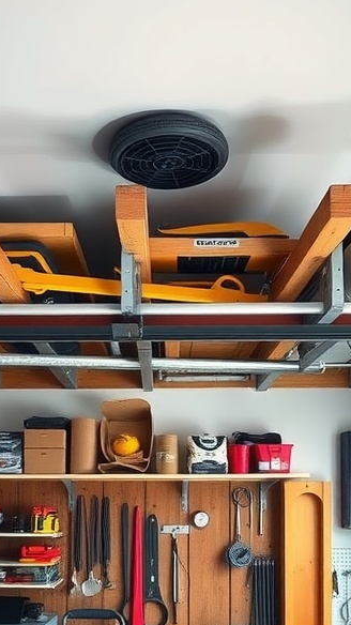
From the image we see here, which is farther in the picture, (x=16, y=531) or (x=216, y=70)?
(x=16, y=531)

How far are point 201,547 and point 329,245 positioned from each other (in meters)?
3.55

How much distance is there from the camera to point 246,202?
10.7 feet

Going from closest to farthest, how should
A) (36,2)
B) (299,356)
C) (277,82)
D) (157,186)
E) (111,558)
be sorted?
(36,2) → (277,82) → (157,186) → (299,356) → (111,558)

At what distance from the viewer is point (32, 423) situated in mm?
5458

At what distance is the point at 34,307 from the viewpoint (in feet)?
10.1

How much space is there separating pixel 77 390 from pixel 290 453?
1496mm

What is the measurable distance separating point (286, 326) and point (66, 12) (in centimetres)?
155

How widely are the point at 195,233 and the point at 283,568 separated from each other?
319 centimetres

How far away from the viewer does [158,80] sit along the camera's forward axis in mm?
2320

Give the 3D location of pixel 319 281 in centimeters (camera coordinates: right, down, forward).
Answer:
(53, -11, 323)

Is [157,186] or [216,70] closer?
[216,70]

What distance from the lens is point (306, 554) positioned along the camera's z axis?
5.57 meters

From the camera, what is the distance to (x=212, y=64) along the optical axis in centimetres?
224

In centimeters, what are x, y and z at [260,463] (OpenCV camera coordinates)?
(53, 95, 544)

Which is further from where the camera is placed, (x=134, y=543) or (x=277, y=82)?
(x=134, y=543)

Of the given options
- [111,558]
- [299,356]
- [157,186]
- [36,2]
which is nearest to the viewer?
[36,2]

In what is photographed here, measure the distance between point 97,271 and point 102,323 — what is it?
3.65 ft

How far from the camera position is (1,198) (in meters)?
3.15

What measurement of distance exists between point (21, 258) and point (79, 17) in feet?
4.19

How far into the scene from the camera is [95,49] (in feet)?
7.08

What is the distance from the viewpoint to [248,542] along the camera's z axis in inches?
224

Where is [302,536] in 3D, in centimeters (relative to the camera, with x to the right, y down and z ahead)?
(82, 145, 558)
